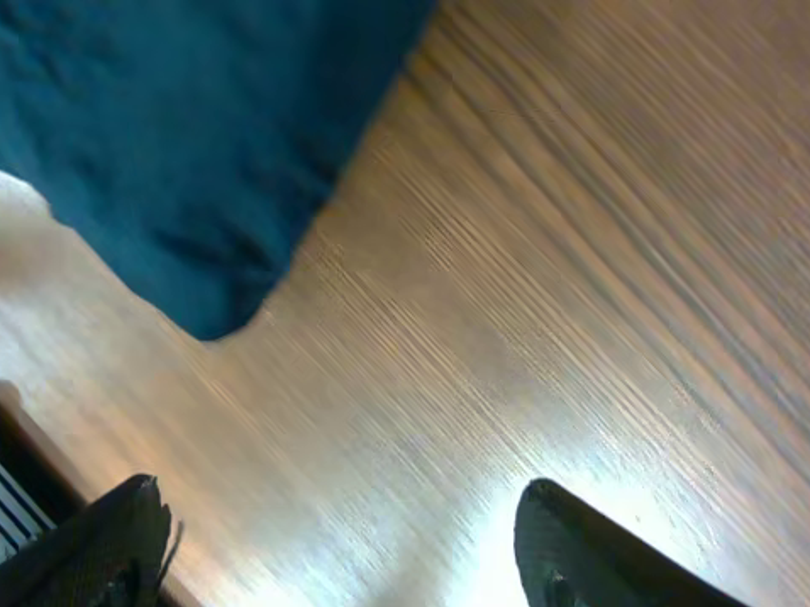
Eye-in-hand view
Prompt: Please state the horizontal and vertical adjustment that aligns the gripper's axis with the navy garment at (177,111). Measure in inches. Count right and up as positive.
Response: [-2.8, 1.9]

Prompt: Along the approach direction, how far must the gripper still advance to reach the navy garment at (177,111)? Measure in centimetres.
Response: 17.8

